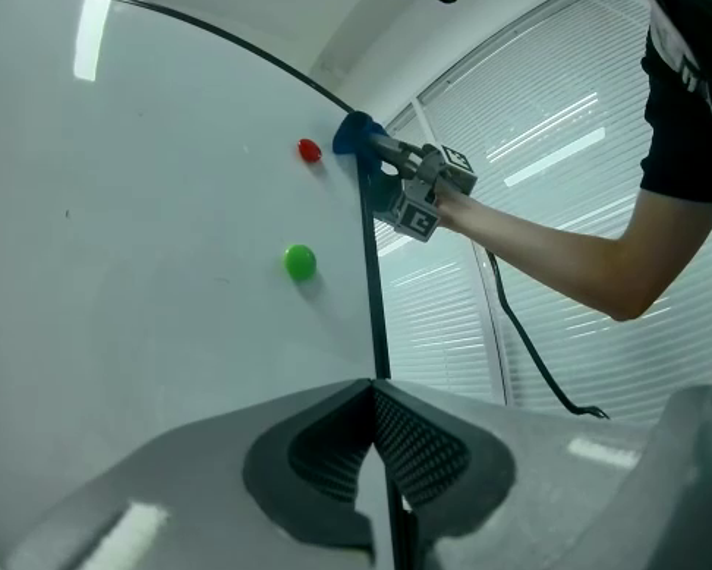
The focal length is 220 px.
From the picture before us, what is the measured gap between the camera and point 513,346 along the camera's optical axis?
51.1 cm

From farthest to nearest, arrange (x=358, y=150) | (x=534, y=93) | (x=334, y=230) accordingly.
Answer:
(x=534, y=93), (x=358, y=150), (x=334, y=230)

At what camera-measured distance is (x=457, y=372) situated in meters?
0.635

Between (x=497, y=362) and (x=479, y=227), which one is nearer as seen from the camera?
(x=479, y=227)

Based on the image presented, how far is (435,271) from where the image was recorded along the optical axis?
0.723m

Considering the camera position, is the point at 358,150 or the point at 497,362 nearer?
the point at 358,150

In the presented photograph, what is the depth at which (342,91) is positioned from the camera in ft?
4.567

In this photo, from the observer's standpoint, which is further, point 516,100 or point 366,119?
point 516,100

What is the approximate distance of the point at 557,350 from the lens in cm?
42.2

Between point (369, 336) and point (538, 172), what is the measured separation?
2.194 ft

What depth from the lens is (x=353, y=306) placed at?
202mm

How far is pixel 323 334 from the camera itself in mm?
174

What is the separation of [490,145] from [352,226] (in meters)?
0.684

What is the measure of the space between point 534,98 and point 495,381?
0.885 meters

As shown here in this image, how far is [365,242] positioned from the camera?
0.237 meters

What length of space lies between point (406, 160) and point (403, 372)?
73.9 cm

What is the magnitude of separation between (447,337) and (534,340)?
0.856 feet

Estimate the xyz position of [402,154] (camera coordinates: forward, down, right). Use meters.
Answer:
(0.272, -0.181, 0.063)

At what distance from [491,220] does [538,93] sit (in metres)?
0.671

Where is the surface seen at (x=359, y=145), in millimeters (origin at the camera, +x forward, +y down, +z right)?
(270, -191, 4)

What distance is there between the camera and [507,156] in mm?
531

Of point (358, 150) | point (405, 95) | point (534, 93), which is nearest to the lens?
point (358, 150)

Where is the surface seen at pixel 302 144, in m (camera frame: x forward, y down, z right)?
(0.202, -0.146, -0.057)
